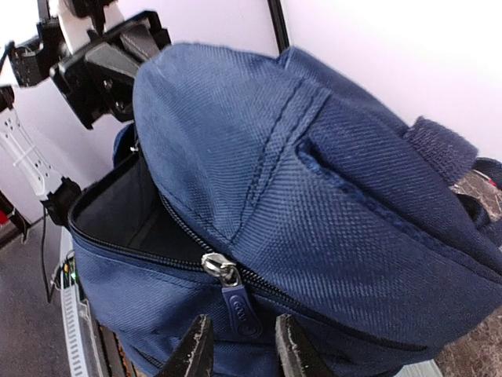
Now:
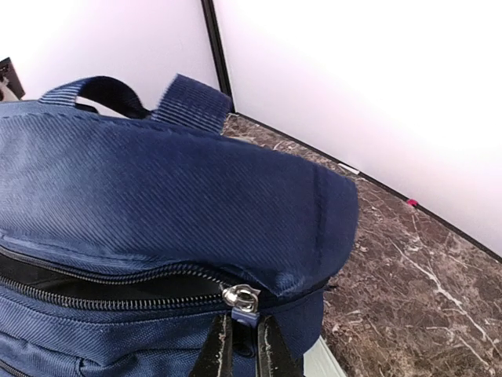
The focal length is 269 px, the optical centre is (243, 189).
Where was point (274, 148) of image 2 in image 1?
hidden
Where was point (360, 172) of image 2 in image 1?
hidden
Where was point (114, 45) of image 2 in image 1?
[170, 11]
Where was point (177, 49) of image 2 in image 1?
[237, 18]
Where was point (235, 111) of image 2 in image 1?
hidden
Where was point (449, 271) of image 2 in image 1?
out of view
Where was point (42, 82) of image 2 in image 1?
hidden
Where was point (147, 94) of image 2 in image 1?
hidden
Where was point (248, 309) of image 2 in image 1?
moved
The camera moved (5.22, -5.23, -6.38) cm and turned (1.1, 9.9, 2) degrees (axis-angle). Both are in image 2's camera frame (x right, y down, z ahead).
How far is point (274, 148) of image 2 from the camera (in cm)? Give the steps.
In image 1: hidden, so can't triangulate
Depth by eye ~ 74.1 cm
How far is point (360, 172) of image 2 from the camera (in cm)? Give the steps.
In image 1: hidden, so can't triangulate
Depth by eye ~ 64.0 cm
